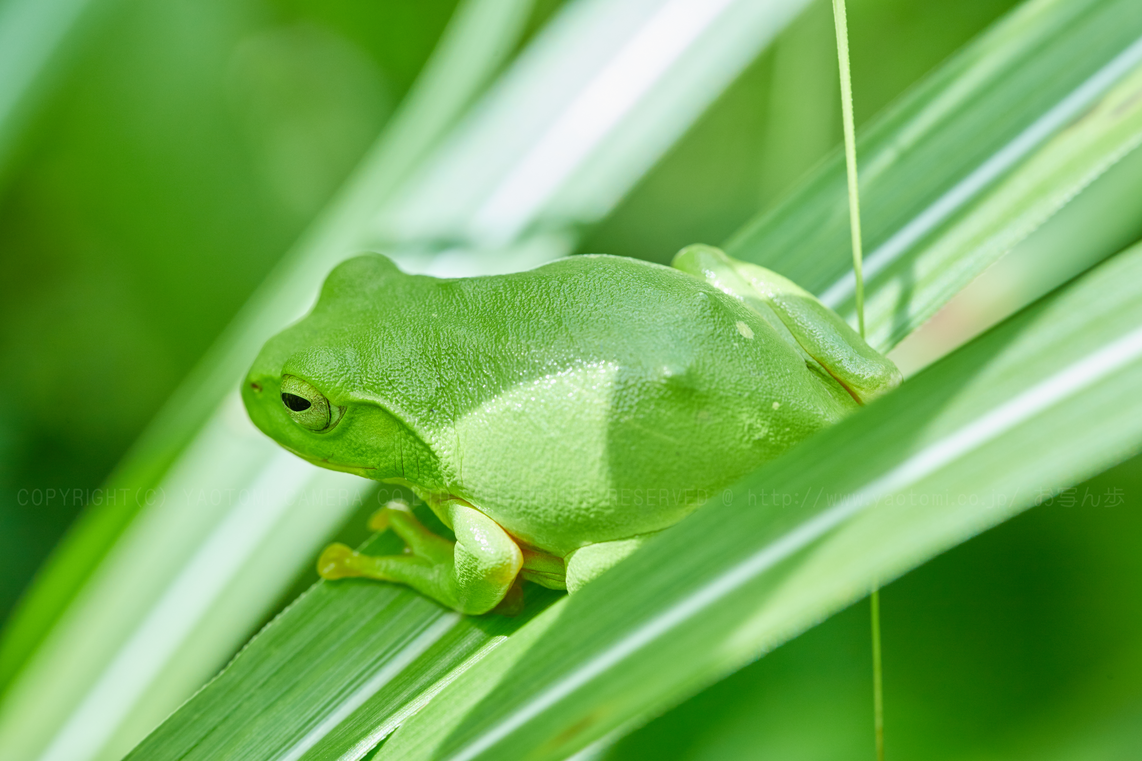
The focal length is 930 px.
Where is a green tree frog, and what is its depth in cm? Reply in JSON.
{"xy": [553, 405], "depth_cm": 5.0}
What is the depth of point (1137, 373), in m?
0.03
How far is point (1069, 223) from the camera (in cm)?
6.5
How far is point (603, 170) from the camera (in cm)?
7.1
